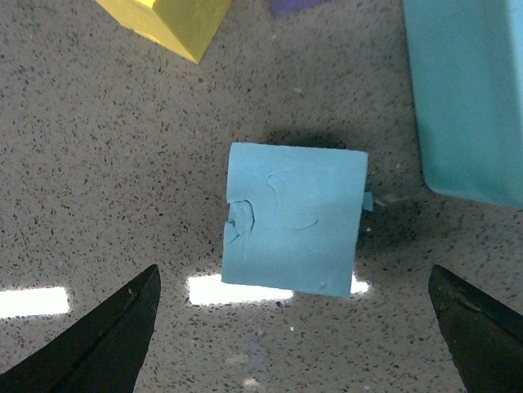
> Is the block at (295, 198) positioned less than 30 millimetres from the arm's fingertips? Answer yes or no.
No.
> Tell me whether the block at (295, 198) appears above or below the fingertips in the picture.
Above.
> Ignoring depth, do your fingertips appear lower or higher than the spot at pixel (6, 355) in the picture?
Higher.
